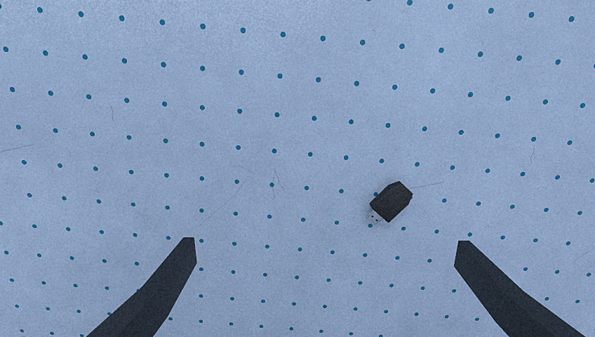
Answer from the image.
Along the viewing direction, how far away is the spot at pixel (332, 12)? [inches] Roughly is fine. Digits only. 6
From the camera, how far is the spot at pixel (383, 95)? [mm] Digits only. 170
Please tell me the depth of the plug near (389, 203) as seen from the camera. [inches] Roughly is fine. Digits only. 7
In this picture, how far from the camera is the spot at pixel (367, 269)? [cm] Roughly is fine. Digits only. 20
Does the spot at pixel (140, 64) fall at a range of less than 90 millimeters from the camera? Nope
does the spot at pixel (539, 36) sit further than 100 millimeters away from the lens Yep
